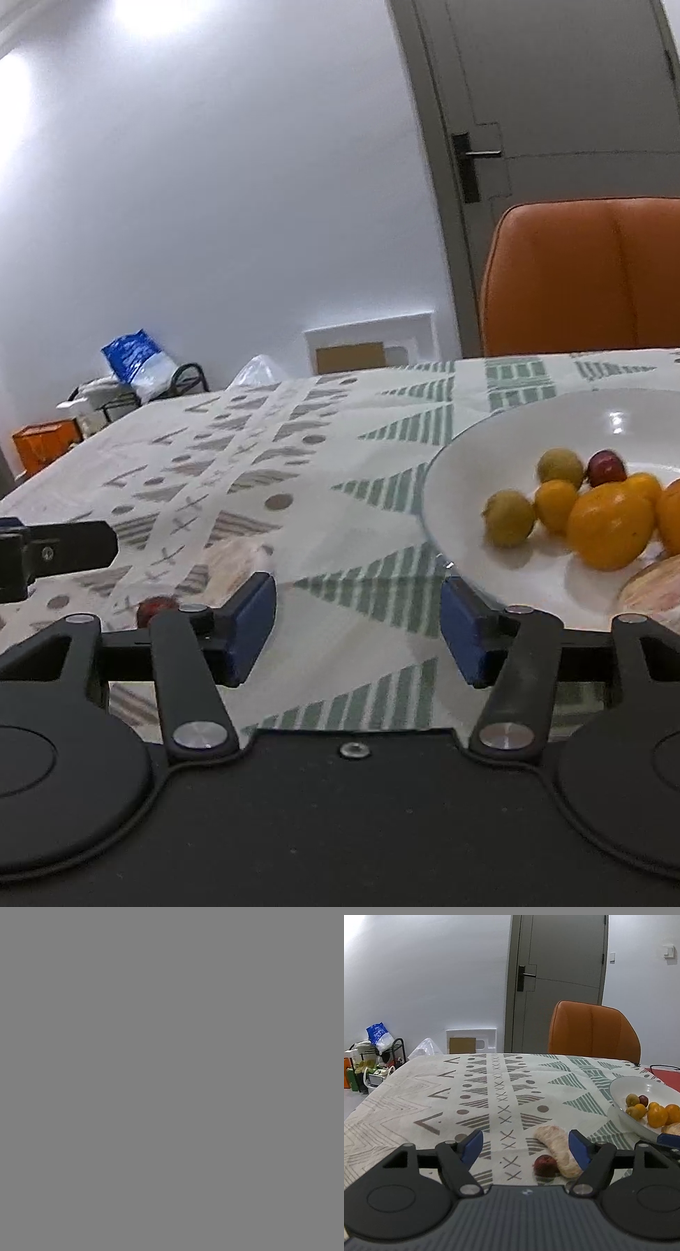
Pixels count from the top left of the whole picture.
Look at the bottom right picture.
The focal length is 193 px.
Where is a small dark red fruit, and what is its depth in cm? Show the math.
Position in the image: (545, 1165)
Opposite edges: (532, 1168), (557, 1164)
Span in pixels = sqrt((557 - 532)**2 + (1168 - 1164)**2) = 25 px
Actual span ~ 2.7 cm
Distance = focal length * actual span / span in pixels = 193 * 2.7 / 25 = 20.8 cm
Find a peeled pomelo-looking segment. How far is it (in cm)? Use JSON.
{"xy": [558, 1149], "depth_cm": 22.2}
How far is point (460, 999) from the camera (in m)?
1.456
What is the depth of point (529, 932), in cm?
123.9
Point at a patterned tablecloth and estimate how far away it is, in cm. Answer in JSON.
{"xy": [425, 1101], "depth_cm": 29.9}
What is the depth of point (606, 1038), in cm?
81.0
